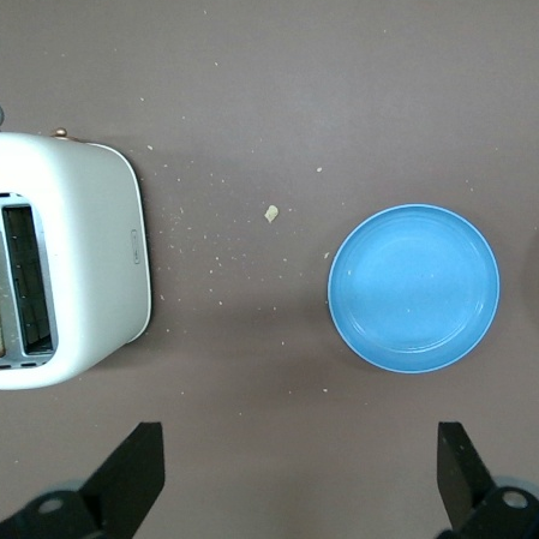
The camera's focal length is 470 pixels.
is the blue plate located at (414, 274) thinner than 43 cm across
Yes

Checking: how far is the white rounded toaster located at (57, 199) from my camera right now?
Around 38.3 cm

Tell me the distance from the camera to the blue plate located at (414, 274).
Around 55.1 cm

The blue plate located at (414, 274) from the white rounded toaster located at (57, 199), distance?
Around 37.3 cm

